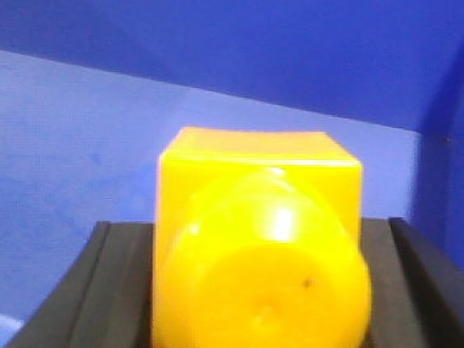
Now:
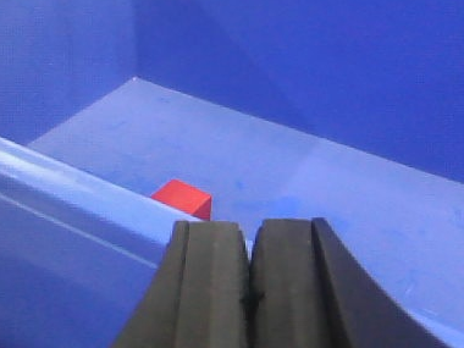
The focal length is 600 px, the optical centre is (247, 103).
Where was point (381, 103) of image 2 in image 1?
[245, 42]
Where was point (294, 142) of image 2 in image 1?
[159, 96]
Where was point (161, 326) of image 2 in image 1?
on the gripper
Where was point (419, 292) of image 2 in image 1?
hidden
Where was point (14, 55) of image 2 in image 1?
out of view
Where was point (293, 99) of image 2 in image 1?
[151, 49]
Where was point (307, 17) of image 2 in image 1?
out of view
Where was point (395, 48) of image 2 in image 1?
out of view
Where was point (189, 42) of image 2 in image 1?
out of view
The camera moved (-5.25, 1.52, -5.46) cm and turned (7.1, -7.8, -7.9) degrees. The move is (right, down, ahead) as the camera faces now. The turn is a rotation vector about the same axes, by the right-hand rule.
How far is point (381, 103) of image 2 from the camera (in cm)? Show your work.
In image 1: (245, 42)
Lens distortion: small
Corrected for the turn = (245, 42) rotated by (-7.1, 7.8, 7.9) degrees = (330, 122)
Disparity in x = 330 - 381 = -51 px
Pixels from centre = 330 - 247 = 83 px
Depth = (focal length * move right - pixels from centre * move ahead) / disparity = (600 * (-5.25) - 83 * (-5.46)) / (-51) = (-3150 - (-453.18)) / (-51) = -2696.82 / (-51) = 52.9 cm
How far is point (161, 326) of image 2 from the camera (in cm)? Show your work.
In image 1: it moves with the camera, so can't triangulate
Estimated depth ≈ 8.3 cm
